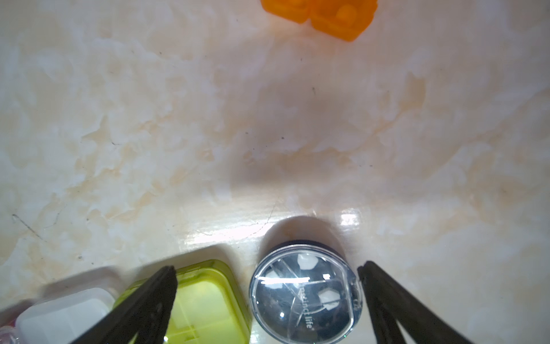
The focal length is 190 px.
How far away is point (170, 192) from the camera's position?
15.0 cm

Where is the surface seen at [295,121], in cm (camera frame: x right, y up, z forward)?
(1.7, 2.9, 13.1)

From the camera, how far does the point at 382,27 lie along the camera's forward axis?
0.12m

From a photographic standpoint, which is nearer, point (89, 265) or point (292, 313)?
point (292, 313)

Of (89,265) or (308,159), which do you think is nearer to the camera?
(308,159)

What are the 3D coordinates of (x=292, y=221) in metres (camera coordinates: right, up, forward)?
(0.017, -0.037, 0.143)

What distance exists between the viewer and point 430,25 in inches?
4.46

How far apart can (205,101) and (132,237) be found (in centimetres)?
12.3

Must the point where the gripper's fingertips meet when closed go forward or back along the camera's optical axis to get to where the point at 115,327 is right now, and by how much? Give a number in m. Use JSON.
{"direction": "back", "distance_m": 0.033}

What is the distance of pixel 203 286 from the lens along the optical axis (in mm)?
137

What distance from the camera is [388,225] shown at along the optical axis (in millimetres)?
136

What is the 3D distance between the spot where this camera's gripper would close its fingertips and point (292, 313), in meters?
0.06

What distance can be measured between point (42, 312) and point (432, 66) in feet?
1.12

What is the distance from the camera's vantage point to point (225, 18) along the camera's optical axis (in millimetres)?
125

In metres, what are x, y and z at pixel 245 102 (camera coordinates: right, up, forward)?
(-0.016, 0.042, 0.132)

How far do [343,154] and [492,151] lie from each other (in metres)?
0.09

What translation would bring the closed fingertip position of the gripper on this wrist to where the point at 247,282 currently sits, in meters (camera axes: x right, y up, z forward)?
(-0.018, -0.036, 0.060)

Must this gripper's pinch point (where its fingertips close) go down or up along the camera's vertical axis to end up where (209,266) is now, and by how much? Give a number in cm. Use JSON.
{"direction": "down", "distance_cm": 1.9}

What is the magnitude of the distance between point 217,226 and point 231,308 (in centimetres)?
5.5

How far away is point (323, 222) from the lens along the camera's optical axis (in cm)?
14.0

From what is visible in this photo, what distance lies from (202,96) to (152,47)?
46mm

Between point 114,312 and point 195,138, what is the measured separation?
0.10 metres

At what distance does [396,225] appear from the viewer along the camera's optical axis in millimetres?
135

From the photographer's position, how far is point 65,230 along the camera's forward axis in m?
0.17

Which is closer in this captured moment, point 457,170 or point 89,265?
point 457,170
